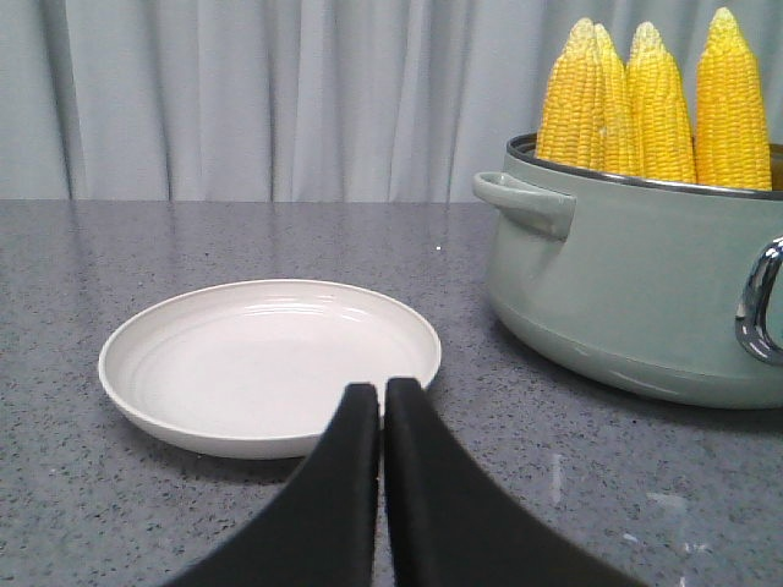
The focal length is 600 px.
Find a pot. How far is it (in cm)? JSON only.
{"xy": [638, 281], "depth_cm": 32.8}
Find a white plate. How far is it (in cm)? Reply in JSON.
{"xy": [233, 369], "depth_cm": 37.3}
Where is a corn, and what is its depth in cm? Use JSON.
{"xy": [732, 141], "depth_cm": 43.7}
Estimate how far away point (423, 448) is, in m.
0.090
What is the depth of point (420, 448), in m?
0.090
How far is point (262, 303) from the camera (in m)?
0.447
